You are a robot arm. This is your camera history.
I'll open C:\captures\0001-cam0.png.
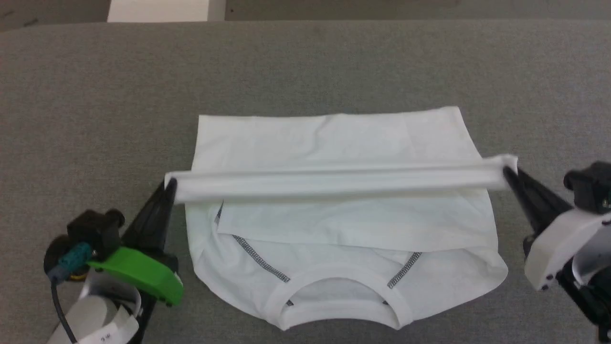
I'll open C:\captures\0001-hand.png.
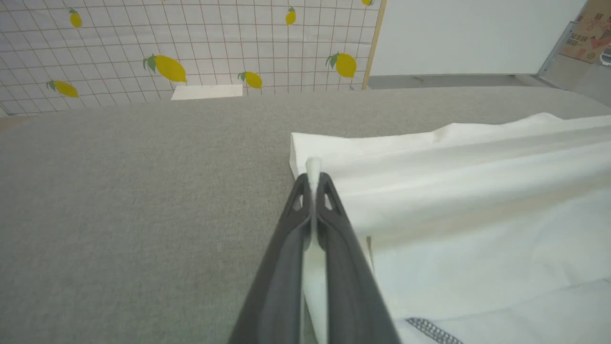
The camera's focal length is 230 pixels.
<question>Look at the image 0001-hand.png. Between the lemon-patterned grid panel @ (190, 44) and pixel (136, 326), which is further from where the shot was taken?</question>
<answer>the lemon-patterned grid panel @ (190, 44)</answer>
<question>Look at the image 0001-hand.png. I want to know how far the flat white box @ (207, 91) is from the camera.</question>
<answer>78.3 cm</answer>
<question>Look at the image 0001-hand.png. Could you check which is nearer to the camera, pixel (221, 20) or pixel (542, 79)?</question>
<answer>pixel (221, 20)</answer>
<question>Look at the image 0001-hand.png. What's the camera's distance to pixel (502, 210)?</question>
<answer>20.8 cm</answer>
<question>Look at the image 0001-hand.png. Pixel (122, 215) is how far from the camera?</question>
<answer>18.9 cm</answer>
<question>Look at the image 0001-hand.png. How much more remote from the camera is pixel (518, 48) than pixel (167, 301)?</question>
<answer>99.8 cm</answer>
